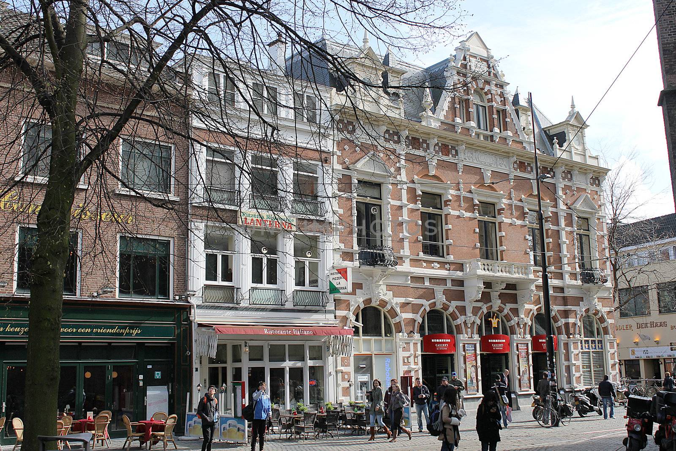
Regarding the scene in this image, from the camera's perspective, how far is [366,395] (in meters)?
23.5

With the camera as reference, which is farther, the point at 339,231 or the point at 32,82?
the point at 339,231

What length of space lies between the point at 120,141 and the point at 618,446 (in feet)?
51.9

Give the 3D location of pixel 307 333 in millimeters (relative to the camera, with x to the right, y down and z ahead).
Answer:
(-1011, 3604, 23984)

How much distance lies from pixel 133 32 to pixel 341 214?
1662cm

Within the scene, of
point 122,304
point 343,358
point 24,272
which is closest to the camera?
point 24,272

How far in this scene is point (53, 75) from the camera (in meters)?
12.2

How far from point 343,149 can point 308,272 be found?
5.02 meters

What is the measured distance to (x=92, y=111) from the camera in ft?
33.3

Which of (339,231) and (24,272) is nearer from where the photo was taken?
(24,272)

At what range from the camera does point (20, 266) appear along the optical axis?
773 inches

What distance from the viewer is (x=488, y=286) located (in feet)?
102

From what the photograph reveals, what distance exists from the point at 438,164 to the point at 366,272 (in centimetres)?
636

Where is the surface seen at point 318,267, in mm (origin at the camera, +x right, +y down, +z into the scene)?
(-710, 1511, 25906)

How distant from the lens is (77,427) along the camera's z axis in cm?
1858

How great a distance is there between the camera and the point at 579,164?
35406mm

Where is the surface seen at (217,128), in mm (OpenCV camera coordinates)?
(-1793, -1444, 10656)

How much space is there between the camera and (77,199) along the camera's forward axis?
68.8ft

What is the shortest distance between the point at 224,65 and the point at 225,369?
50.2 ft

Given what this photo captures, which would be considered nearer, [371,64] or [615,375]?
[371,64]

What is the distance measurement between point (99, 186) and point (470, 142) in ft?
72.3

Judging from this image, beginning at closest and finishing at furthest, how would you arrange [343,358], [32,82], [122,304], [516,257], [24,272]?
[32,82]
[24,272]
[122,304]
[343,358]
[516,257]

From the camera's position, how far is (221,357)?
23656 millimetres
